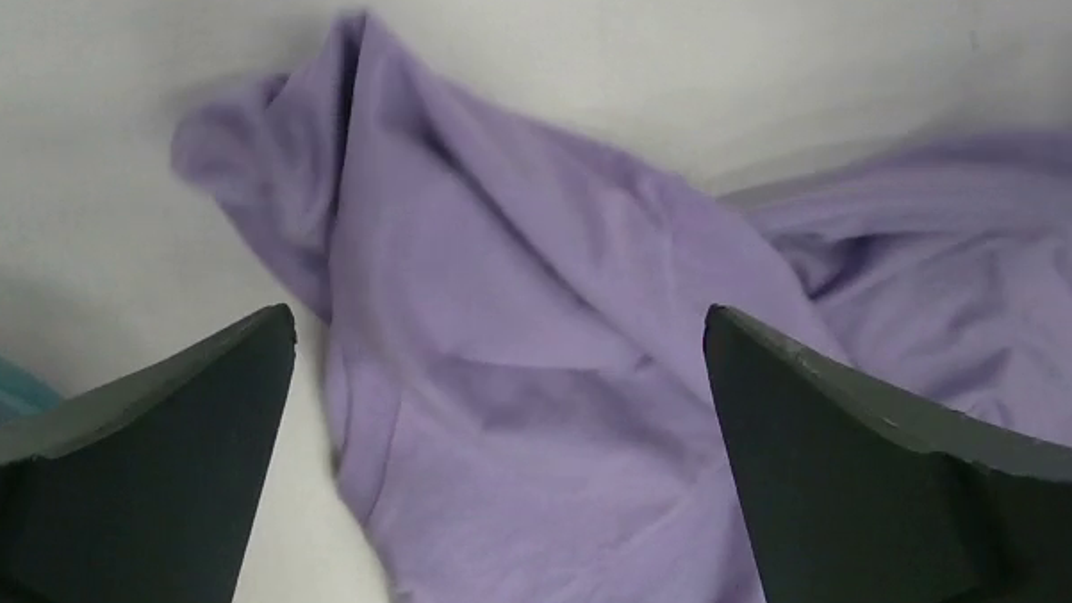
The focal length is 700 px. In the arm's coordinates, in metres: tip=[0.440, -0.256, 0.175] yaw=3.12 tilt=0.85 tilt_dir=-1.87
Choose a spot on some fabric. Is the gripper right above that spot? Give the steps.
Fabric: pixel (514, 279)
Where the gripper would land: (399, 257)
Offset right in the image ≈ 0.047 m
Offset up in the image ≈ -0.010 m
Image right, in the arm's axes = (cos(yaw), sin(yaw)) = (cos(3.12), sin(3.12)) = (-1.000, 0.022)
Image up, in the arm's axes = (-sin(yaw), cos(yaw)) = (-0.022, -1.000)
Move = offset right × image right + offset up × image up = 0.047 × (-1.000, 0.022) + (-0.010) × (-0.022, -1.000) = (-0.047, 0.011) m
Target = tip + move = (0.440, -0.256) + (-0.047, 0.011) = (0.393, -0.245) m
Distance to move = √((-0.047)² + 0.011²) = 0.048 m
Lined up (within 0.02 m)? 0.048 ≥ 0.02, so no
